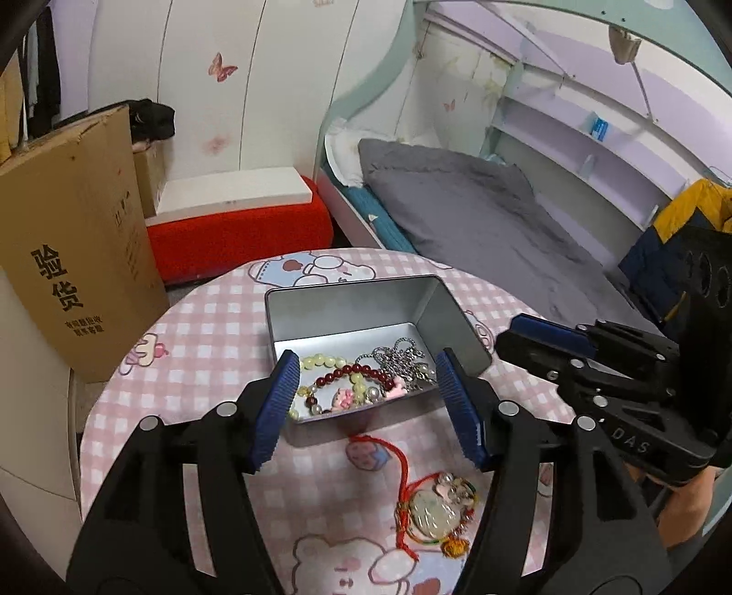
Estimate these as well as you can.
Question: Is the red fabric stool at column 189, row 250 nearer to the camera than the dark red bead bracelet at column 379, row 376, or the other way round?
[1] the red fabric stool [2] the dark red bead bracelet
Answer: 2

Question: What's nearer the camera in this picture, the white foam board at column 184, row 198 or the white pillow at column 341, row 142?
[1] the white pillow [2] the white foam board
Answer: 2

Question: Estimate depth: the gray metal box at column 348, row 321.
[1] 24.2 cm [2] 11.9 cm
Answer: 1

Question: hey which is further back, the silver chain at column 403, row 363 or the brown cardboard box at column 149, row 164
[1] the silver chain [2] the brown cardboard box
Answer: 2

